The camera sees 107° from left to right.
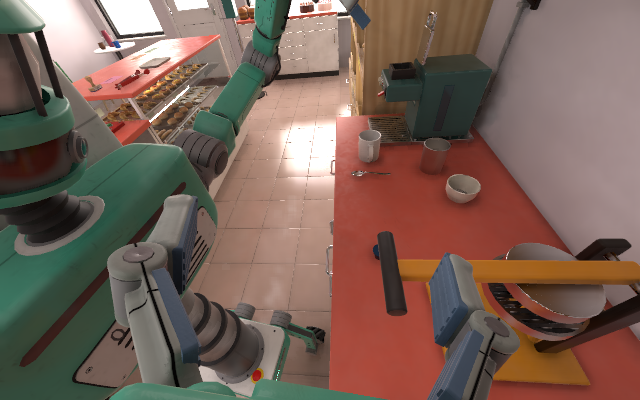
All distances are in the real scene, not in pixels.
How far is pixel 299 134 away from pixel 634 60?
2.553 m

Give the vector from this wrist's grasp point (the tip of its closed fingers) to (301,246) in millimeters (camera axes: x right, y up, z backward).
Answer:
(-134, -313, -1585)

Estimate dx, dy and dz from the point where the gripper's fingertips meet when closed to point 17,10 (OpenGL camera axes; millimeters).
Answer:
(-245, 176, -66)

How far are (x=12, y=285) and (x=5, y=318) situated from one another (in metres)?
0.040

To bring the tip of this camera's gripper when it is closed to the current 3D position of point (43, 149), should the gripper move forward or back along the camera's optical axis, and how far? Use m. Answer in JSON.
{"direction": "forward", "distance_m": 0.109}

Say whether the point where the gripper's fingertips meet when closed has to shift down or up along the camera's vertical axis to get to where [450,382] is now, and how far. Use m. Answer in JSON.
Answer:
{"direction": "down", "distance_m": 0.025}

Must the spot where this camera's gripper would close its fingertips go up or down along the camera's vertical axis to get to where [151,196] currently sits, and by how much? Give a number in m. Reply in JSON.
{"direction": "up", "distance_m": 0.028}

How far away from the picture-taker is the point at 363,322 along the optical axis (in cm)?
51.5

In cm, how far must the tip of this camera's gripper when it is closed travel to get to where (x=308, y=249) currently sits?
159.9

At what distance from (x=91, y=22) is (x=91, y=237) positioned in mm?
6039

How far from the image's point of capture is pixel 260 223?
1.897m

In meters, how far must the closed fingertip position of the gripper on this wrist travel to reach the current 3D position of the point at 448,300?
0.062

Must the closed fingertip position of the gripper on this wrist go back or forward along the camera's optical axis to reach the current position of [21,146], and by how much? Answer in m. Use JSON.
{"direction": "forward", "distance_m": 0.091}

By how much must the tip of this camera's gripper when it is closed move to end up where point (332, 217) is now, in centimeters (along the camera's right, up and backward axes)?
(9.8, -11.6, -174.8)

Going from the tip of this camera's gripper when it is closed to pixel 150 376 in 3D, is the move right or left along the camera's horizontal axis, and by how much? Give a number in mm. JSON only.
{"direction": "left", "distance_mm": 38}

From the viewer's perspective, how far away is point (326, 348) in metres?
1.251

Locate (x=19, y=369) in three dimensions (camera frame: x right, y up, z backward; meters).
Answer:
(-0.315, -0.178, -0.249)

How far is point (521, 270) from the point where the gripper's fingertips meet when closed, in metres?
0.336

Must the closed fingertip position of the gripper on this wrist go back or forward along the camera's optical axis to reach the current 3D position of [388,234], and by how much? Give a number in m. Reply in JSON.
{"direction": "forward", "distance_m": 0.244}

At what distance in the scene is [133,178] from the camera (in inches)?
14.88
